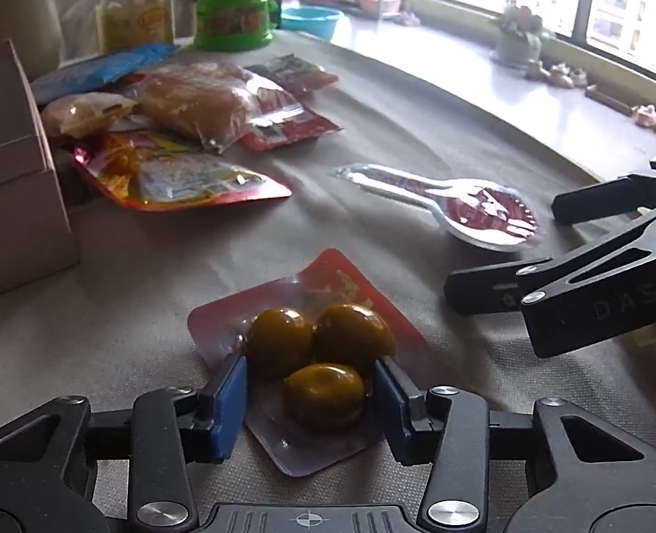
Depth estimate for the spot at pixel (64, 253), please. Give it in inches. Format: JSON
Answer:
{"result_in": 7.9}
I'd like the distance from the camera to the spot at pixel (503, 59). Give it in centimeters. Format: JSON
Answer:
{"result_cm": 239.9}
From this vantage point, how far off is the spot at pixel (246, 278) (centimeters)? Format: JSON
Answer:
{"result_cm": 20.8}
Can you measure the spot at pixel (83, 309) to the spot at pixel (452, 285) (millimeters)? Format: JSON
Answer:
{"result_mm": 152}
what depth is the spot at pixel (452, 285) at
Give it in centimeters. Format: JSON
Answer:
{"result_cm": 19.5}
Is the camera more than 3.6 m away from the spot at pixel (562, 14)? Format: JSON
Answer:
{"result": false}
